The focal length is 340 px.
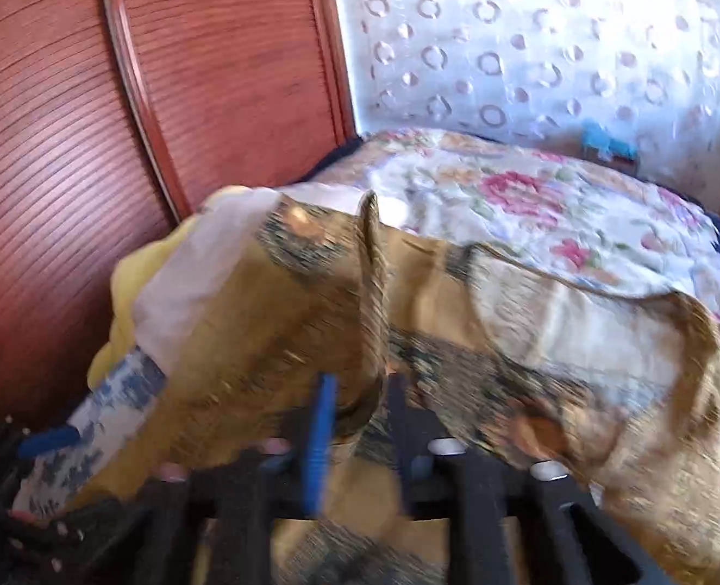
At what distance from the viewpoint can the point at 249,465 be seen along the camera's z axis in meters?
0.07

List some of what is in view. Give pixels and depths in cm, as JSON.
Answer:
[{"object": "flowered bedspread", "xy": [551, 211], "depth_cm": 69.8}, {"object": "white circle-patterned curtain", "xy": [498, 37], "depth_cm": 127.9}]

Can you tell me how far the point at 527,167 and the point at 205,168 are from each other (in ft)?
2.93

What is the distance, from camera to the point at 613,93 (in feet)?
3.72

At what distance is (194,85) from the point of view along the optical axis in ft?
2.12

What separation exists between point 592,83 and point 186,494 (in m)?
1.93

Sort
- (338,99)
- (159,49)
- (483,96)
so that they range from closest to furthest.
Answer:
(159,49)
(338,99)
(483,96)

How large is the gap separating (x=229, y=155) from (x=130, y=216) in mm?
308

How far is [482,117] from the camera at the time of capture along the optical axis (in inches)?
63.03

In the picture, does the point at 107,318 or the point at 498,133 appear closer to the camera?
the point at 107,318

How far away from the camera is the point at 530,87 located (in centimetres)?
137.0

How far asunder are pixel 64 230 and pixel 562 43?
1989 millimetres

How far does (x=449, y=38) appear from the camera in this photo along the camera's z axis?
140.8 centimetres

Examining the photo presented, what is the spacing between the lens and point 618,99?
3.725ft

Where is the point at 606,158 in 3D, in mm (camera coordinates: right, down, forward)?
(1129, -630, 1211)

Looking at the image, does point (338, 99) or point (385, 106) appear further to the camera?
point (385, 106)

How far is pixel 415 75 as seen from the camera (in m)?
1.64

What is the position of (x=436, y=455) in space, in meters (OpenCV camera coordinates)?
(0.017, 0.037, 0.072)
